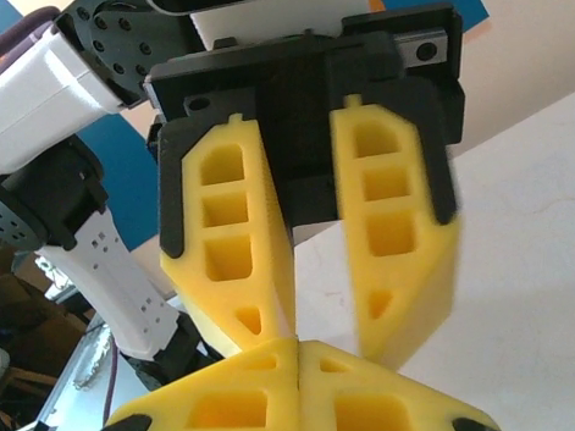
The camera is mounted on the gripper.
In the comparison between point column 47, row 320 and point column 304, row 137, the closer to the camera is point column 304, row 137.
In the comparison between point column 244, row 239 and point column 540, row 332, the closer to the camera is point column 244, row 239.
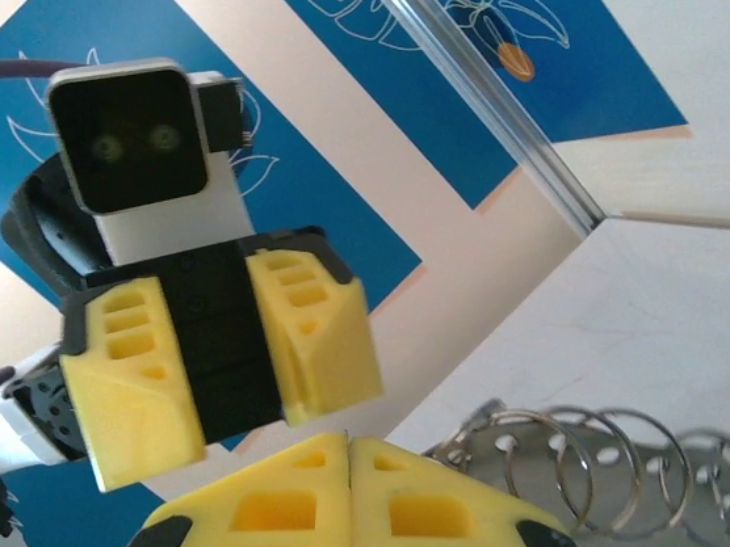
In the comparison between point column 559, row 106 and point column 491, row 527, the closer to the camera is point column 491, row 527.
In the comparison between point column 439, row 133 and point column 251, row 526, the closer to the camera is point column 251, row 526.
